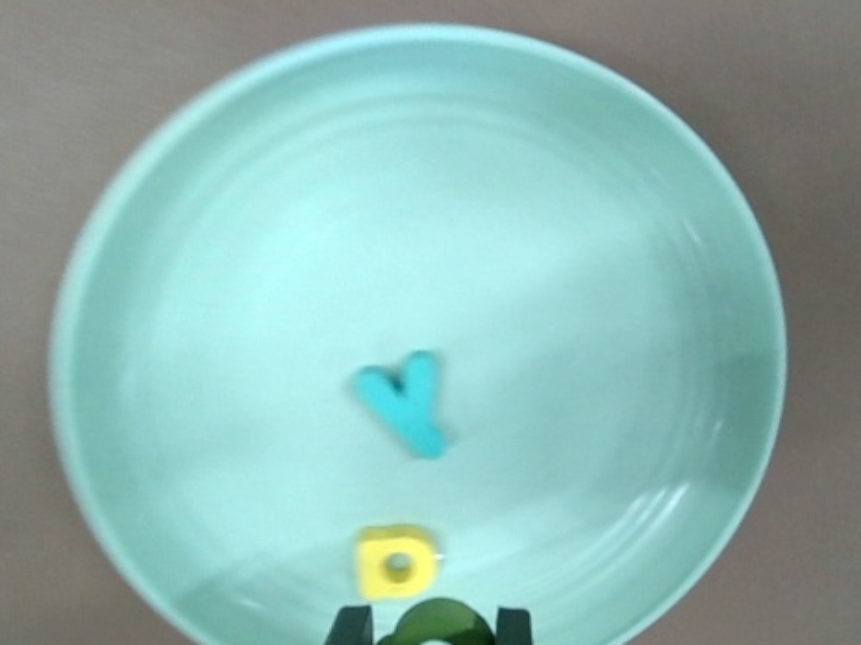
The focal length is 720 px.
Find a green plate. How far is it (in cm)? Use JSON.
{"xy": [443, 223], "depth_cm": 20.1}
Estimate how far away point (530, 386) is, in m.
0.224
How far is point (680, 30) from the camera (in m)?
0.196
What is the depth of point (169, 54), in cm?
18.2
